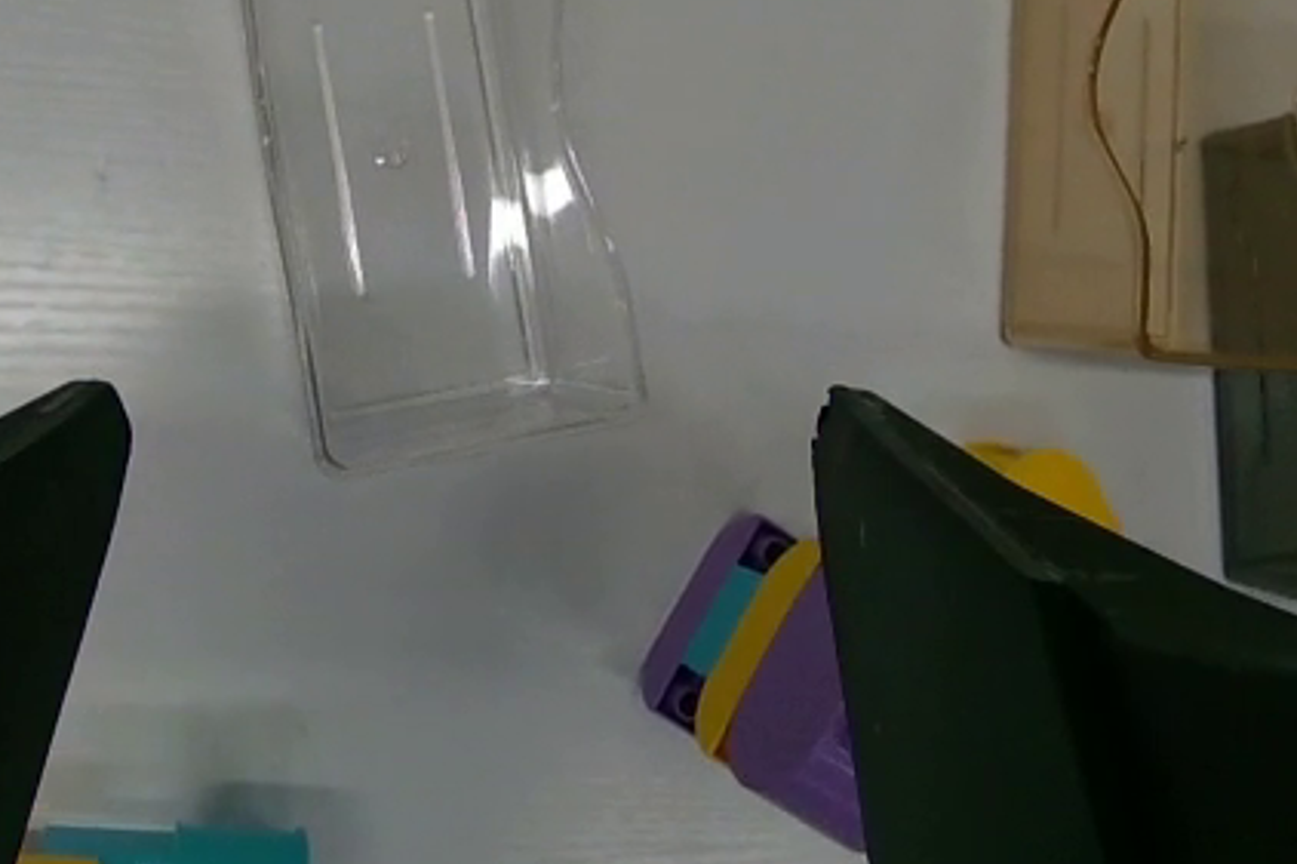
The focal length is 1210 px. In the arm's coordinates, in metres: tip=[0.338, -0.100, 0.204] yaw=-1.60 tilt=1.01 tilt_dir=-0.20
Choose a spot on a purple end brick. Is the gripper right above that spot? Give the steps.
Purple end brick: at (788, 748)
Going straight down, the gripper lands at: (290, 407)
Error right in the image ≈ 0.104 m
Error up in the image ≈ -0.075 m
Image right, in the arm's axes = (cos(yaw), sin(yaw)) = (cos(-1.60), sin(-1.60)) = (-0.029, -1.000)
Image up, in the arm's axes = (-sin(yaw), cos(yaw)) = (1.000, -0.029)
Move = error right · image right + error up · image up = 0.104 · (-0.029, -1.000) + (-0.075) · (1.000, -0.029) = (-0.078, -0.102) m
New position = tip + move = (0.338, -0.100) + (-0.078, -0.102) = (0.260, -0.202) m
Length of the move = √((-0.078)² + (-0.102)²) = 0.128 m
Lined up (within 0.02 m)? 0.128 ≥ 0.02, so no
